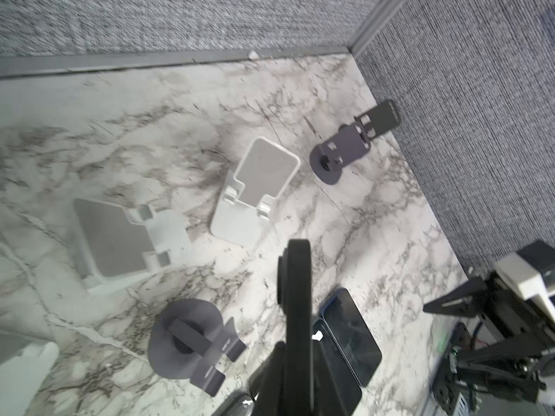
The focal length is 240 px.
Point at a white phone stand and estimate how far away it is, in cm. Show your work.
Location: (256, 184)
Edge pixels: (223, 239), (278, 144)
Size in pixels = √((278 − 223)² + (239 − 144)²) = 110 px
Physical size ≈ 14.8 cm
Distance = focal length × physical size ÷ size in pixels = 240 × 14.8 ÷ 110 = 32.3 cm
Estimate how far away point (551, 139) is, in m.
0.524
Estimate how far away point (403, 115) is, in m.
0.706
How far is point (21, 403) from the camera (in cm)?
20.6
